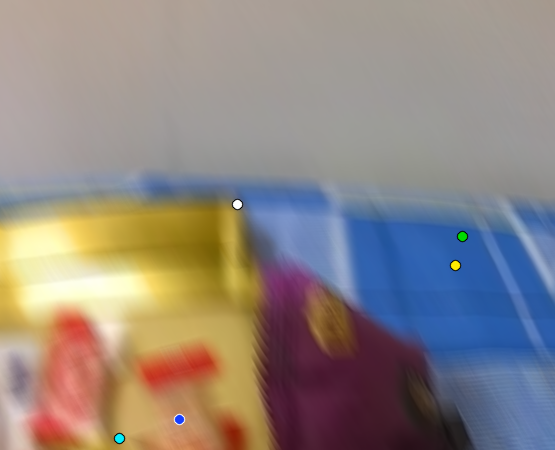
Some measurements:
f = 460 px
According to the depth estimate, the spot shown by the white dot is 29.1 cm from the camera.
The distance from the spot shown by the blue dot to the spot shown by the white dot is 14.6 cm.
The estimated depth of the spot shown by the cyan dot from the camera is 21.4 cm.
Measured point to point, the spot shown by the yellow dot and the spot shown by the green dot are 4.1 cm apart.
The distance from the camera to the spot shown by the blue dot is 18.1 cm.
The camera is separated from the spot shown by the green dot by 36.5 cm.
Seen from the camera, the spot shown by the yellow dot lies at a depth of 33.5 cm.
